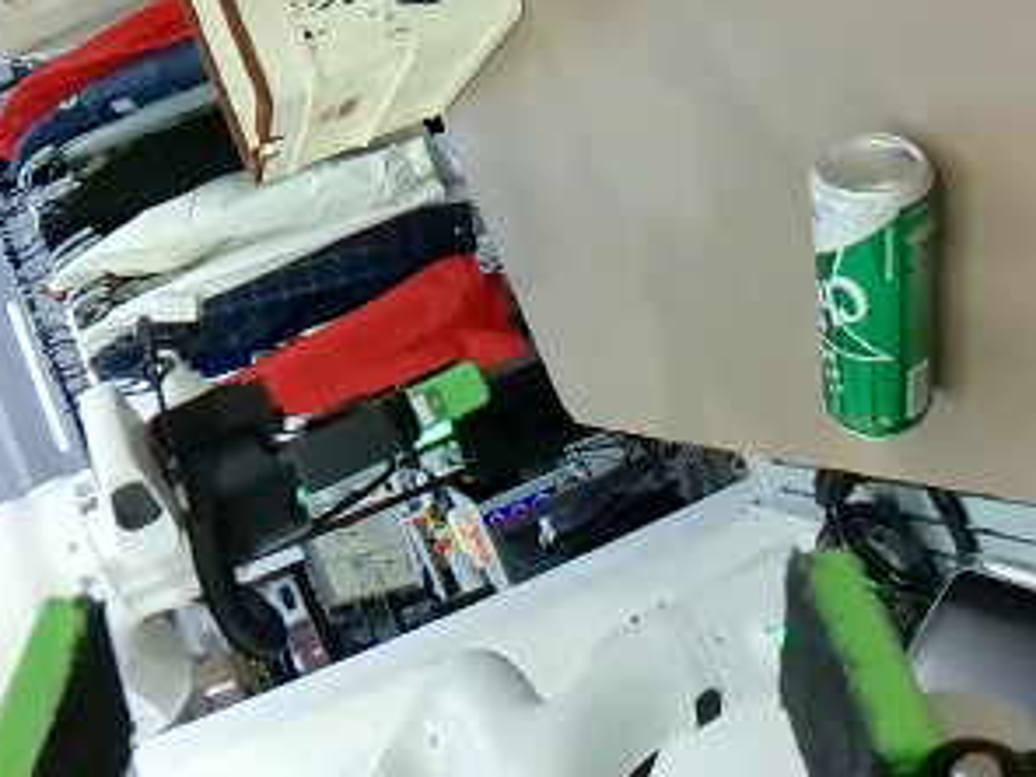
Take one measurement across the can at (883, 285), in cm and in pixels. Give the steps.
Actual size ≈ 5.1 cm
Endpoints: (817, 285), (936, 285)
Size in the image = 936 - 817 = 119 px
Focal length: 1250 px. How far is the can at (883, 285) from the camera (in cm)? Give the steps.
Distance from the camera = focal length * actual size / size in the image = 1250 * 5.1 / 119 = 53.6 cm
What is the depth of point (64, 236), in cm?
222.9
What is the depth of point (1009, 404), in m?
0.504
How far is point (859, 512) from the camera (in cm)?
96.2
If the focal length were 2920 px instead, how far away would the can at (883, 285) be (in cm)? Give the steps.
Distance from the camera = focal length * actual size / size in the image = 2920 * 5.1 / 119 = 125.1 cm
